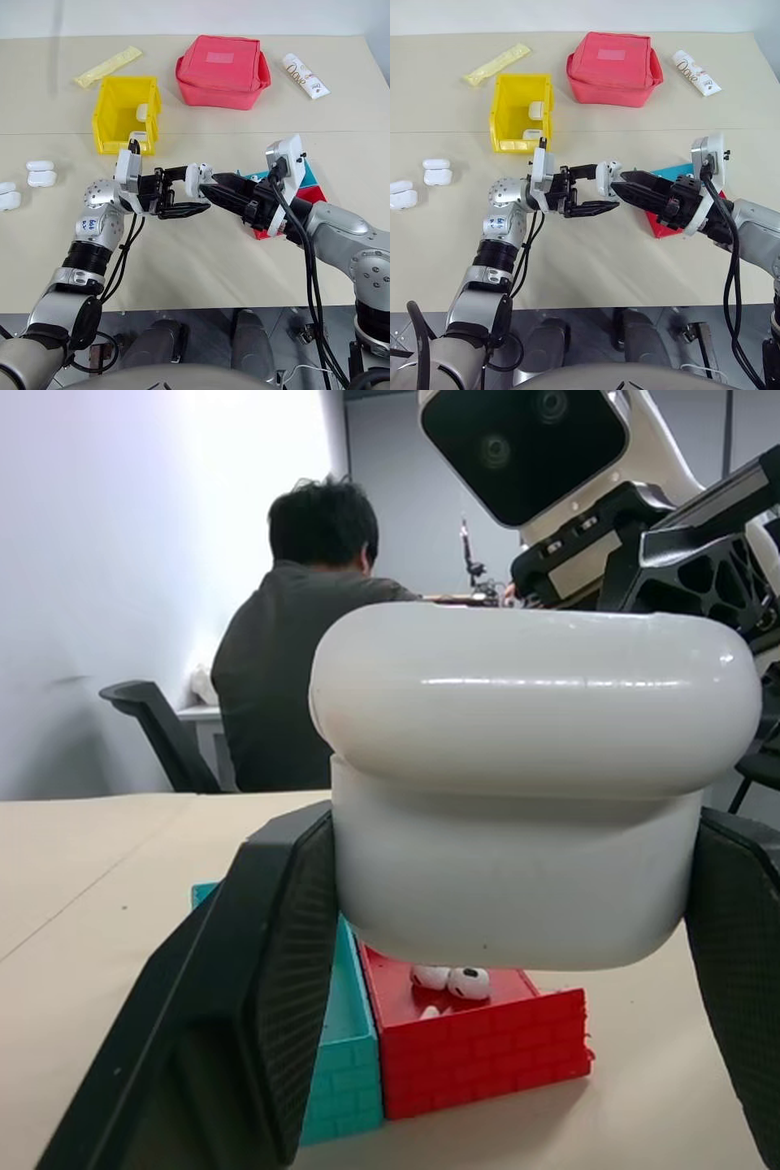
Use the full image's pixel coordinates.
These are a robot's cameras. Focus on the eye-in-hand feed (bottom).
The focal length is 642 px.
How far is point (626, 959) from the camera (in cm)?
8.6
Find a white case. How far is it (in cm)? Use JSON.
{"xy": [535, 788], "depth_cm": 8.0}
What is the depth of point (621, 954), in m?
0.085
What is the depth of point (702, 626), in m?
0.082
